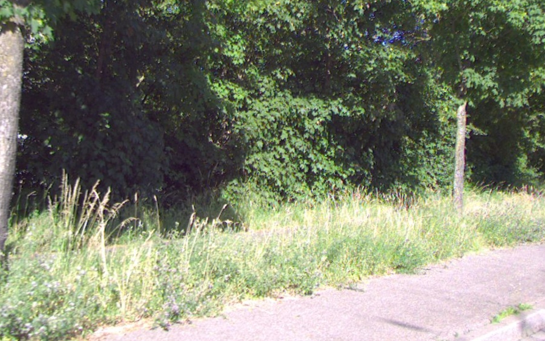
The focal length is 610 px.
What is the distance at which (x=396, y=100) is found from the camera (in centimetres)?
1802

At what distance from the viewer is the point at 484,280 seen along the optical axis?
826cm

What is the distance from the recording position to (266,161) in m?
14.4

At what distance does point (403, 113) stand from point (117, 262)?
11.0 meters

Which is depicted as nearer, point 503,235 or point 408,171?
point 503,235

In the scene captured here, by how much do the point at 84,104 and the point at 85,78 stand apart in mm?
477

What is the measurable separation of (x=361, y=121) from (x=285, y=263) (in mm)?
11268

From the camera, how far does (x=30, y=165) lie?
10.3 metres

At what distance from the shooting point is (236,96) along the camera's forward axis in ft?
44.2

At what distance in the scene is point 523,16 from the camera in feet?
40.5

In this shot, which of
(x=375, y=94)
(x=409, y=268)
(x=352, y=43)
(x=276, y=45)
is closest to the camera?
(x=409, y=268)

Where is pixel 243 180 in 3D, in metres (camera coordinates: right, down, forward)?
(-0.71, 0.23, 14.72)

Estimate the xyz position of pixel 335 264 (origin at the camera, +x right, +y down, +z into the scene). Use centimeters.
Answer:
(75, 111, 765)

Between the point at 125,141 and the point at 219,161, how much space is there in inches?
157

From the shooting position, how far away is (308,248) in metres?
8.43

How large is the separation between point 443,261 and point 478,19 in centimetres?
552

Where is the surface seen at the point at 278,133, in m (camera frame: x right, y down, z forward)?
(0.15, -0.99, 17.34)

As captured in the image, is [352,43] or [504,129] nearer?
[352,43]

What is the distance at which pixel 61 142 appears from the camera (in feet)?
34.3

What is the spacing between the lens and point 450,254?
9991 millimetres

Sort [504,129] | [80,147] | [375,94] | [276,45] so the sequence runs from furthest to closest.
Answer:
[504,129] → [375,94] → [276,45] → [80,147]

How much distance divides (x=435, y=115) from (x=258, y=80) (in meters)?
11.6

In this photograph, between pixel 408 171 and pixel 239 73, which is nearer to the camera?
pixel 239 73
